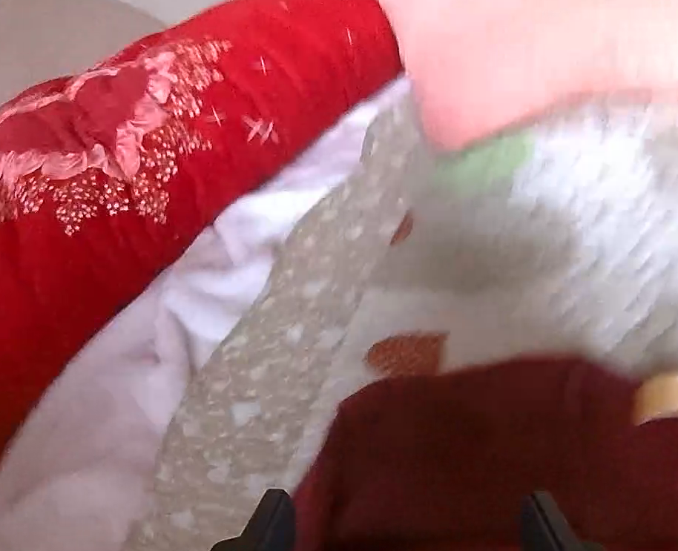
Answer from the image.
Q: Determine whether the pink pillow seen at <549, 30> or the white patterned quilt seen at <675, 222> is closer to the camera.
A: The white patterned quilt, it seems.
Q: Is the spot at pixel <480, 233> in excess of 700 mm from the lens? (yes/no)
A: no
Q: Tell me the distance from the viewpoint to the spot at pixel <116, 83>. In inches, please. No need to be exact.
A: That's 17 in.
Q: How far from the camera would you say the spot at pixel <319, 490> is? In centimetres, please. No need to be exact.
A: 16 cm from the camera.
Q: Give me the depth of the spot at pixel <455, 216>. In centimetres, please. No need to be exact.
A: Somewhere near 30 cm.
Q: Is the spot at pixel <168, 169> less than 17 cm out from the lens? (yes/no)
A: no
